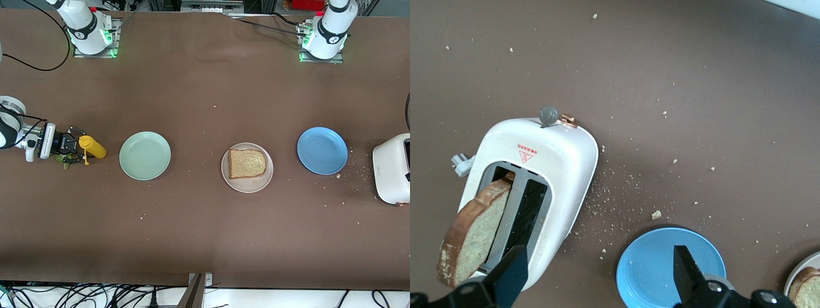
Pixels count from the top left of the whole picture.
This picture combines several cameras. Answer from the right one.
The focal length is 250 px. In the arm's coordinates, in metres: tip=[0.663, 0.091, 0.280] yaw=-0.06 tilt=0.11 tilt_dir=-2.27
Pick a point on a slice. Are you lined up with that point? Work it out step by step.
Slice: pixel (473, 234)
Where the gripper would land: (621, 163)
Error right in the image ≈ -0.141 m
Error up in the image ≈ -0.030 m
Image right, in the arm's axes = (cos(yaw), sin(yaw)) = (cos(-0.06), sin(-0.06)) = (0.998, -0.060)
Image up, in the arm's axes = (-sin(yaw), cos(yaw)) = (0.060, 0.998)
Move = error right × image right + error up × image up = -0.141 × (0.998, -0.060) + (-0.030) × (0.060, 0.998) = (-0.143, -0.021) m
Target = tip + move = (0.663, 0.091) + (-0.143, -0.021) = (0.520, 0.070) m
Length of the move = √((-0.143)² + (-0.021)²) = 0.145 m
Lined up (within 0.02 m)? 0.145 ≥ 0.02, so no
